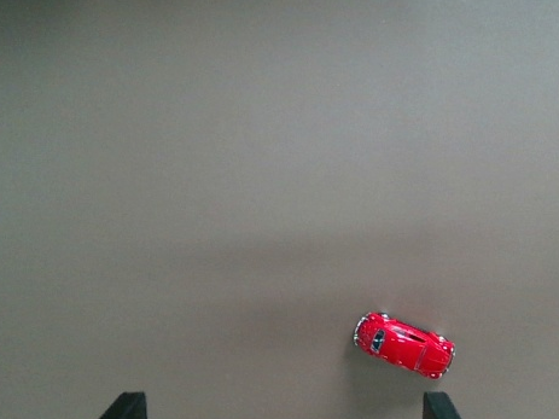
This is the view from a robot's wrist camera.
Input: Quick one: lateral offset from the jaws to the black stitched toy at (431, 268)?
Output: Not found
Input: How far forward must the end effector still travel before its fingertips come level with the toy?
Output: 0.329m
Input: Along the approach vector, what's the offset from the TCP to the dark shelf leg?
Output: Not in this picture
